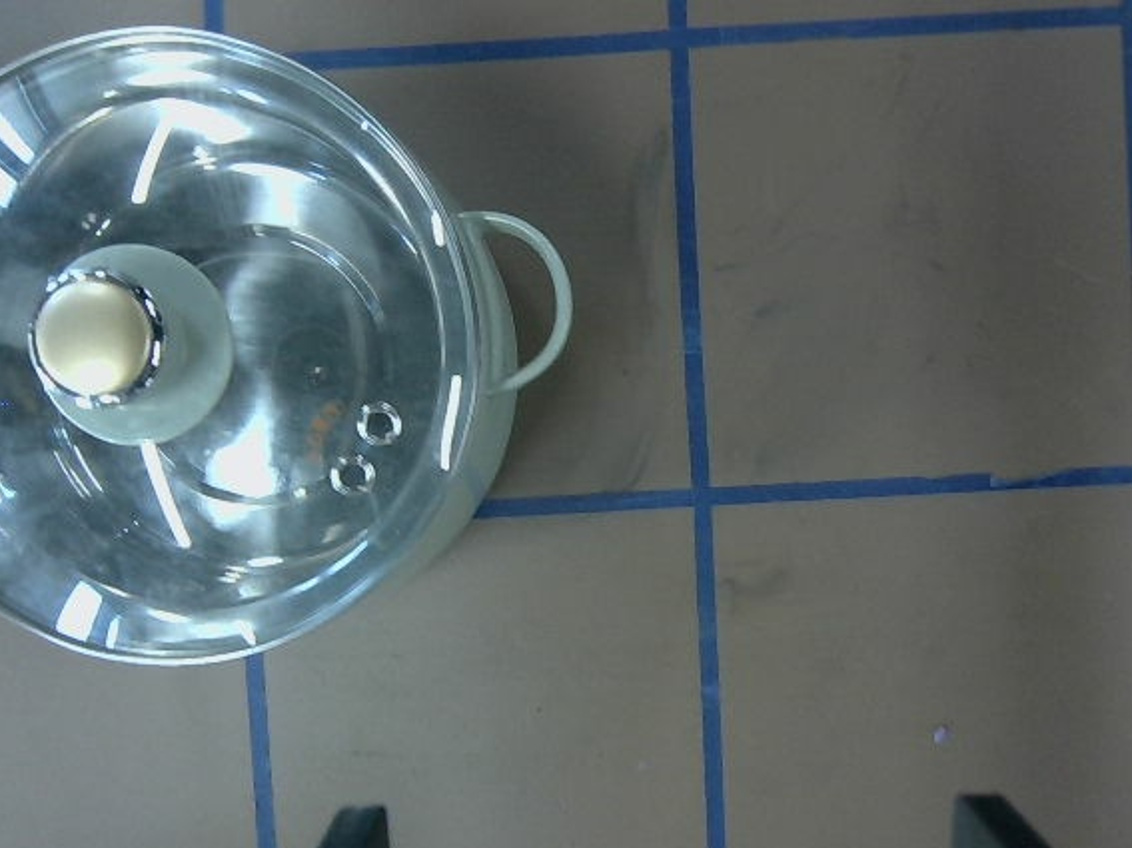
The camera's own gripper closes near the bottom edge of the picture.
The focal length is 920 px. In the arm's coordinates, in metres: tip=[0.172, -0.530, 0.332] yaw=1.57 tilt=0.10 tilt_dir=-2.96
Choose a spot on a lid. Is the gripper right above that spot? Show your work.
Lid: pixel (216, 334)
Where the gripper would land: (633, 592)
Gap right in the image ≈ -0.148 m
Gap up in the image ≈ 0.114 m
Image right, in the arm's axes = (cos(yaw), sin(yaw)) = (cos(1.57), sin(1.57)) = (0.001, 1.000)
Image up, in the arm's axes = (-sin(yaw), cos(yaw)) = (-1.000, 0.001)
Move = gap right · image right + gap up · image up = -0.148 · (0.001, 1.000) + 0.114 · (-1.000, 0.001) = (-0.114, -0.148) m
New position = tip + move = (0.172, -0.530) + (-0.114, -0.148) = (0.058, -0.678) m
Distance to move = √((-0.114)² + (-0.148)²) = 0.187 m
Lined up (within 0.02 m)? 0.187 ≥ 0.02, so no
